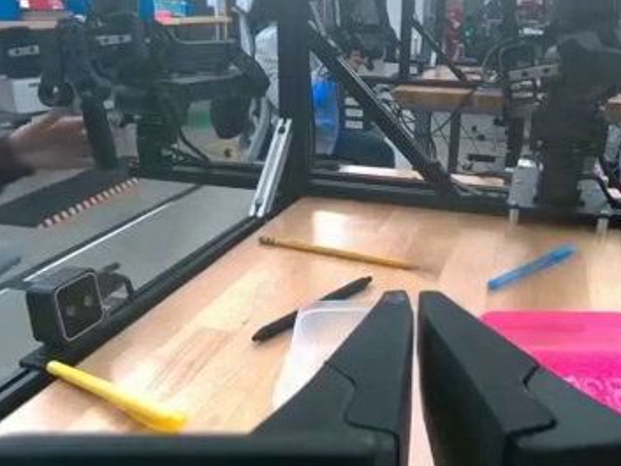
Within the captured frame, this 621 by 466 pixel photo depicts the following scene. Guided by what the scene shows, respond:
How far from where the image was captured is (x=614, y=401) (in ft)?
1.197

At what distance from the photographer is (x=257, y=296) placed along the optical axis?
0.530 m

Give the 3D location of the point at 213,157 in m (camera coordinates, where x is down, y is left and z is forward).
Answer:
(-0.116, 0.145, 0.890)

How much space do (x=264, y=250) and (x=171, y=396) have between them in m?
0.265

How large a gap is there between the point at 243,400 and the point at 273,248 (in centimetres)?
27.2

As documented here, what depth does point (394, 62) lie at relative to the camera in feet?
7.498

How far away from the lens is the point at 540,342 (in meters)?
0.420

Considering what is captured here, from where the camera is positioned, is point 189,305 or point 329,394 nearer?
point 329,394

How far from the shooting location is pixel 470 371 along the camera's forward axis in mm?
73

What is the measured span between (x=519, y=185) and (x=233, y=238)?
366 millimetres

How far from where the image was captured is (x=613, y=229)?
26.61 inches

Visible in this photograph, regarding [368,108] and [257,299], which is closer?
[257,299]

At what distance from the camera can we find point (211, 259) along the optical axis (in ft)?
1.999

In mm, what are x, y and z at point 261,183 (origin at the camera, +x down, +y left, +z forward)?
(-65, 63, 761)

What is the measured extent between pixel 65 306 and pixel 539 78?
1.559 ft

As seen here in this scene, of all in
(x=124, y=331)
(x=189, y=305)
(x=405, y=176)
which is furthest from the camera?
(x=405, y=176)

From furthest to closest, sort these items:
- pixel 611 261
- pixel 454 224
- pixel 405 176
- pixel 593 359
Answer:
pixel 405 176
pixel 454 224
pixel 611 261
pixel 593 359

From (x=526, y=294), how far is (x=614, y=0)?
295 millimetres

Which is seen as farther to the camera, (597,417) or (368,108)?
(368,108)

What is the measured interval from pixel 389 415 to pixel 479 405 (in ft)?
0.049

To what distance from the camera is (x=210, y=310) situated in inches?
19.96

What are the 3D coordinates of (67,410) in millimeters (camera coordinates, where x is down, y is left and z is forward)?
(114, 155, 381)

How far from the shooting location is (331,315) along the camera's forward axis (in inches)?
17.11
